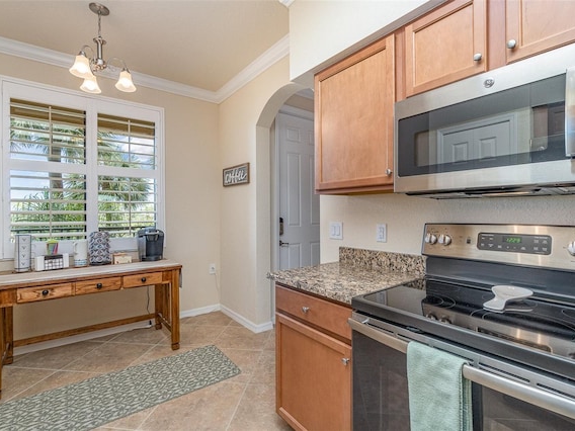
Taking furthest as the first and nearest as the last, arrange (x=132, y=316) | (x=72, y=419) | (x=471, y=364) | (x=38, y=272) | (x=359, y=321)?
(x=132, y=316) → (x=38, y=272) → (x=72, y=419) → (x=359, y=321) → (x=471, y=364)

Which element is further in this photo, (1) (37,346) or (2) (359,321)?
(1) (37,346)

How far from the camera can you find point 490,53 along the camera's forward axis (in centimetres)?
107

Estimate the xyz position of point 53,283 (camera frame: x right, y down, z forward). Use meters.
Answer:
(-1.76, 0.51, 2.23)

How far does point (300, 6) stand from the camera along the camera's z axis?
184cm

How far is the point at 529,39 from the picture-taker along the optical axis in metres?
0.98

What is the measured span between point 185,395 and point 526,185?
2.25 m

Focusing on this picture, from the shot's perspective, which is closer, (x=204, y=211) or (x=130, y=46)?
(x=130, y=46)

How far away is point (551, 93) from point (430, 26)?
569 millimetres

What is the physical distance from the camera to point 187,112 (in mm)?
3529

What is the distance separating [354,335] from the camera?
118 centimetres

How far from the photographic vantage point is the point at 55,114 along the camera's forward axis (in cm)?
278

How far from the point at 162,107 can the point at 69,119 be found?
900 mm

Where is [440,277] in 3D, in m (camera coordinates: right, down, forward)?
(0.73, 0.30, 1.40)

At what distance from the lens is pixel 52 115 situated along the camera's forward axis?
2756 mm

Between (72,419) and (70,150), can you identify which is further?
(70,150)

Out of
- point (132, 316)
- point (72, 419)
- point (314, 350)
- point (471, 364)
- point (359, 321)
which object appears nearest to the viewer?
point (471, 364)

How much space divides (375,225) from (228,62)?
2.22 m

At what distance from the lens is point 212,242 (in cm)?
371

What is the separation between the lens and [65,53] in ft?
9.03

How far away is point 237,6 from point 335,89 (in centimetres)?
110

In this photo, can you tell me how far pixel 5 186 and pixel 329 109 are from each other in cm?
283

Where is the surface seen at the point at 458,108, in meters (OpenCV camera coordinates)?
(0.64, -0.40, 1.12)
